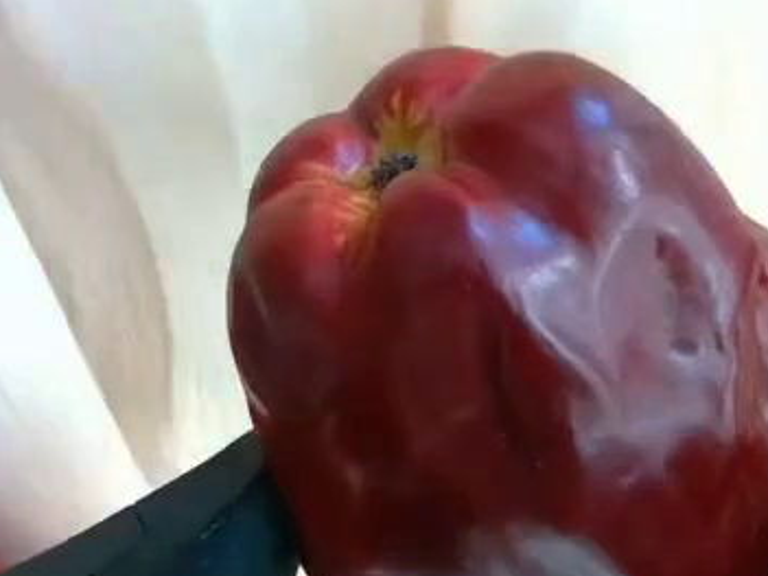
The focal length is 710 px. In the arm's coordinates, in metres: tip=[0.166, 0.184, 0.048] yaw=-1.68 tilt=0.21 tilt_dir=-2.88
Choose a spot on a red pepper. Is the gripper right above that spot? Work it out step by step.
Red pepper: at (519, 305)
Spot straight below the gripper: (557, 459)
Gap right in the picture ≈ -0.010 m
Gap up in the picture ≈ 0.042 m
Picture right, in the arm's axes = (cos(yaw), sin(yaw)) = (cos(-1.68), sin(-1.68)) = (-0.109, -0.994)
Picture up, in the arm's axes = (-sin(yaw), cos(yaw)) = (0.994, -0.109)
Move = gap right · picture right + gap up · picture up = -0.010 · (-0.109, -0.994) + 0.042 · (0.994, -0.109) = (0.043, 0.005) m
Target = tip + move = (0.166, 0.184) + (0.043, 0.005) = (0.209, 0.189) m
Distance to move = √(0.043² + 0.005²) = 0.043 m
Lined up (within 0.02 m)? 0.043 ≥ 0.02, so no
